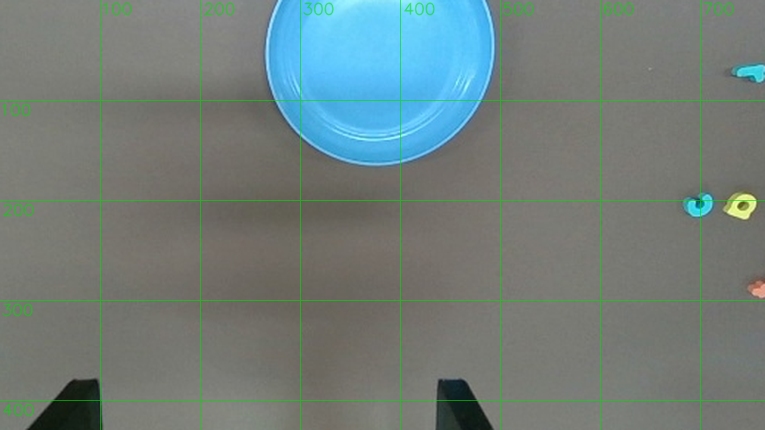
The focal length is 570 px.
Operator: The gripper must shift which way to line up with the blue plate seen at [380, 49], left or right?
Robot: My answer: right.
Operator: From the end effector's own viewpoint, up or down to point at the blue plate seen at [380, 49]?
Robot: Direction: up.
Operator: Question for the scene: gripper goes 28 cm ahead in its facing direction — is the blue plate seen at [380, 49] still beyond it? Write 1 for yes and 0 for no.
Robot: 1
